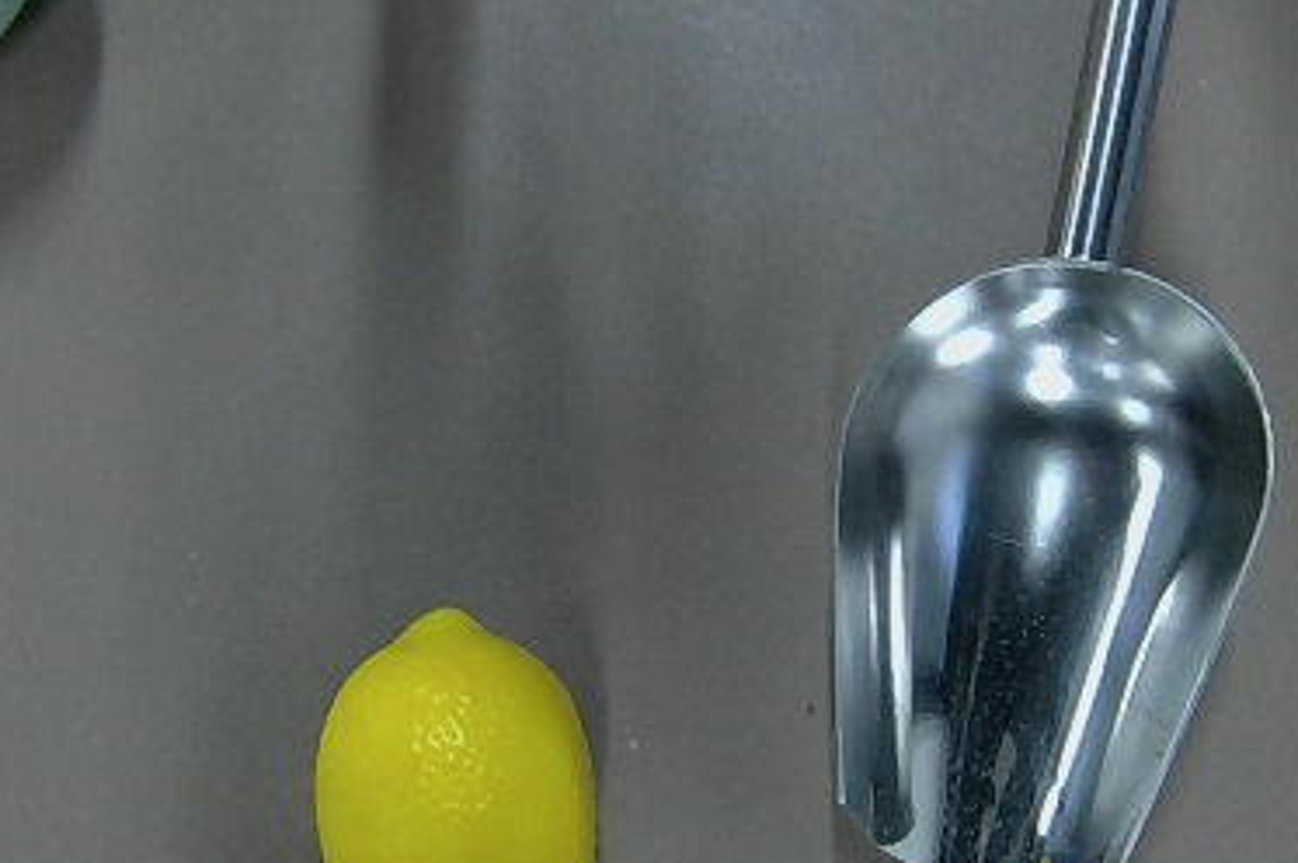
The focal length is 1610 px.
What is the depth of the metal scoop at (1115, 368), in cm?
35.5
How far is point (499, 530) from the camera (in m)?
0.42
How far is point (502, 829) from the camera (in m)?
0.35
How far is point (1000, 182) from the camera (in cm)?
41.7
